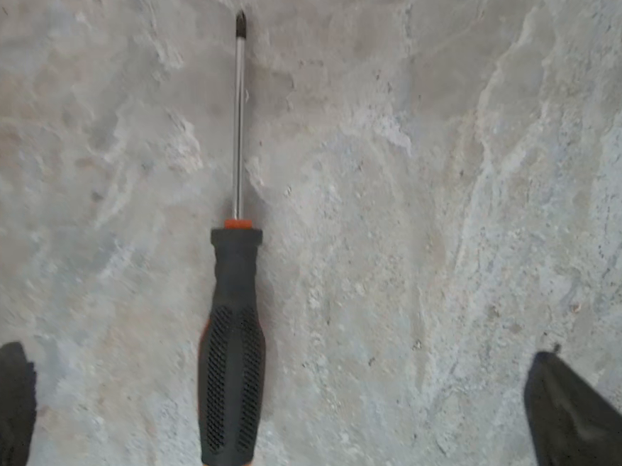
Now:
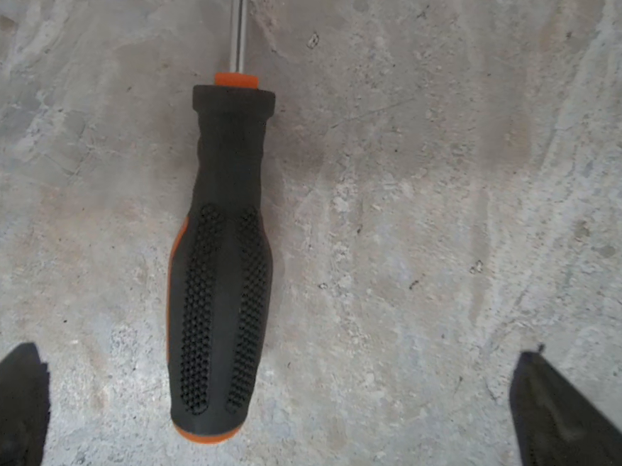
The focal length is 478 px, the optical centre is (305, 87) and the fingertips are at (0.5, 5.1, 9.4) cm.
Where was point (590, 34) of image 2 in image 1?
[476, 171]
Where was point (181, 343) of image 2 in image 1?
[205, 402]
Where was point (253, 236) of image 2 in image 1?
[251, 325]
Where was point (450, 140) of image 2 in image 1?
[387, 252]
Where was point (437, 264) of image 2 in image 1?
[387, 345]
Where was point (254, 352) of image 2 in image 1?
[255, 407]
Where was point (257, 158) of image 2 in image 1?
[253, 272]
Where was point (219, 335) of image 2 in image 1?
[230, 394]
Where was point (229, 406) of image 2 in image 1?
[239, 447]
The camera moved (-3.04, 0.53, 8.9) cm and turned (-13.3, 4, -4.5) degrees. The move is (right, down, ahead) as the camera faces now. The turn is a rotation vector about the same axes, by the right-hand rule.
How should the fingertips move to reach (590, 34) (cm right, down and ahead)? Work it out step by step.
Same point in image 1: (476, 171)
Lens distortion: small
With the camera's turn undone = (476, 171) rotated by (13.3, -4, 4.5) degrees = (434, 70)
Shift in x = 434 − 590 = -156 px
Pixels from centre = 434 − 305 = 129 px
Depth = (focal length × move right − pixels from centre × move ahead) ÷ shift = (478 × (-3.04) − 129 × 8.9) ÷ (-156) = (-1453.12 − 1148.1) ÷ (-156) = -2601.22 ÷ (-156) = 16.7 cm
Right of the camera ≈ 10.0 cm
Down from the camera ≈ -1.7 cm
From the fingertips = (right, down, depth) − fingertips = (10.0, -1.7, 16.7) − (0.5, 5.1, 9.4) = (9.5, -6.8, 7.3) cm
Between the fingers? no
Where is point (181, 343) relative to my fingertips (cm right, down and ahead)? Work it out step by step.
Same point in image 1: (205, 402)
Lens distortion: small, but non-square pixels can throw off triangulation
Depth by eye ≈ 13.2 cm
Right of the camera ≈ -3.4 cm
Down from the camera ≈ 6.6 cm
From the fingertips = (right, down, depth) − fingertips = (-3.4, 6.6, 13.2) − (0.5, 5.1, 9.4) = (-3.9, 1.5, 3.8) cm
Between the fingers? no
